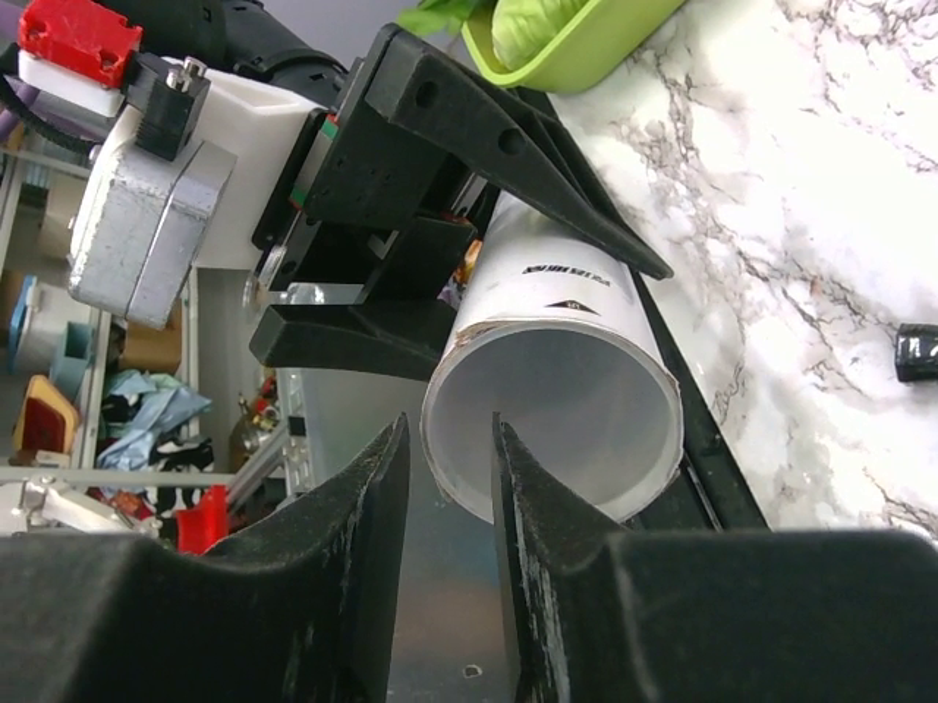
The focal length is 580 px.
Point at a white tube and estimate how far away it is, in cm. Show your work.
Pixel: (551, 350)
Endpoints: (449, 340), (682, 429)
Size in the image = sqrt((682 - 449)**2 + (429 - 340)**2) = 249 px
Real size ~ 6.2 cm
Depth = focal length * real size / size in the image = 580 * 6.2 / 249 = 14.4 cm
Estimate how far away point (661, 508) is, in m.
0.39
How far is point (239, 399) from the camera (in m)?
2.35
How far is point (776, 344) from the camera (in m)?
0.34
